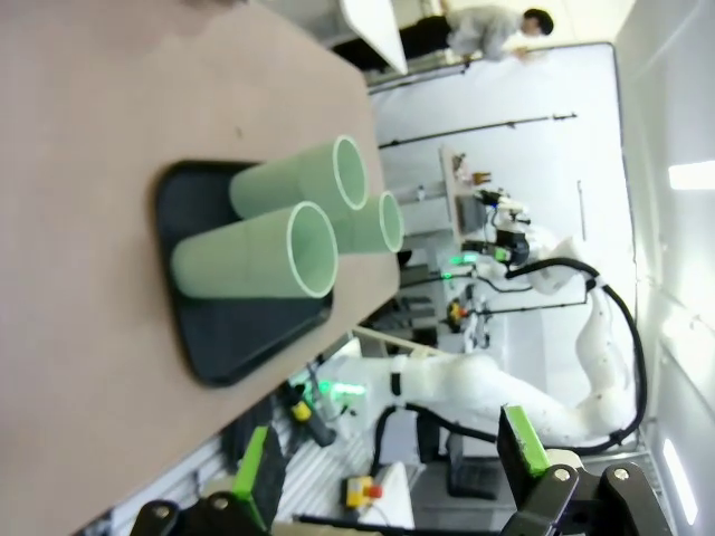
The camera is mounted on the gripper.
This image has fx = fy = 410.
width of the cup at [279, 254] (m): 0.07
